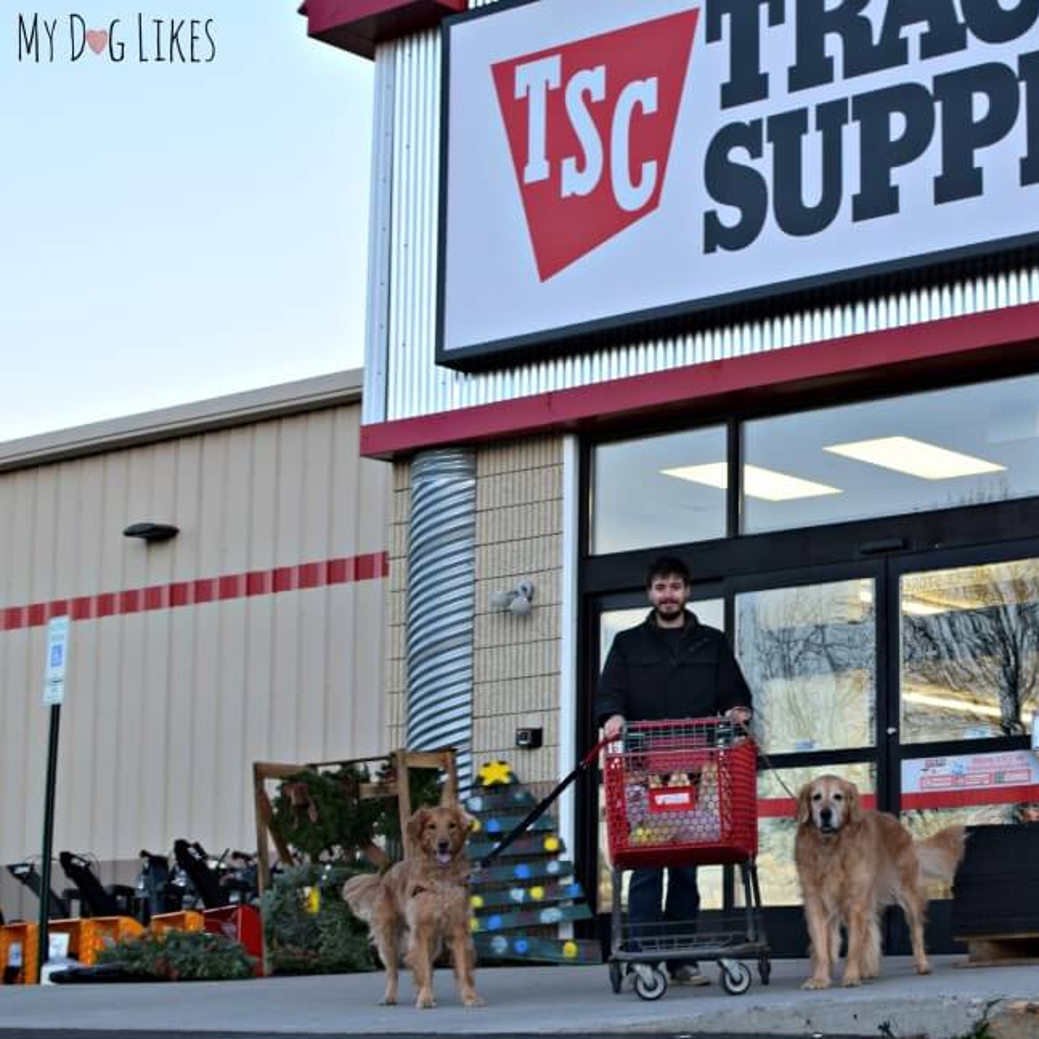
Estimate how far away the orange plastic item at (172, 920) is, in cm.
1517.2
